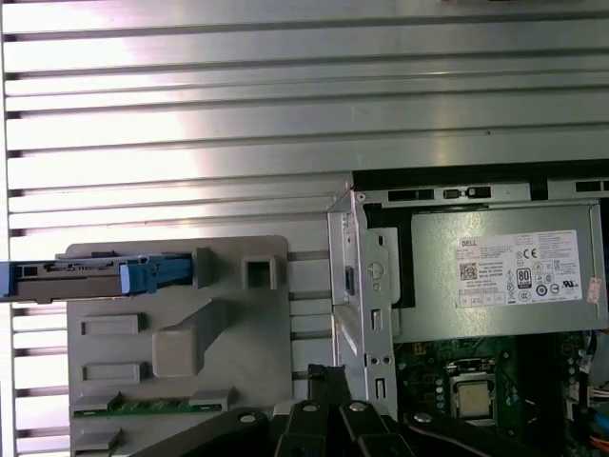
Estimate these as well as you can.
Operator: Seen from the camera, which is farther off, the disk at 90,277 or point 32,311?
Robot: point 32,311
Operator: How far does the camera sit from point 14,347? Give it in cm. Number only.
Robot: 37.0
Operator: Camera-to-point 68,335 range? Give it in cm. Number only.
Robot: 36.3
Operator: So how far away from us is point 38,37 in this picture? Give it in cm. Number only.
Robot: 38.1
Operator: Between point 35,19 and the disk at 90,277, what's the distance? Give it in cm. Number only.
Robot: 32.7
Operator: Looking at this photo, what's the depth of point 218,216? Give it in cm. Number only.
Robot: 37.9
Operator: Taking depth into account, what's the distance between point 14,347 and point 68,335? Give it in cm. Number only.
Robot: 6.0
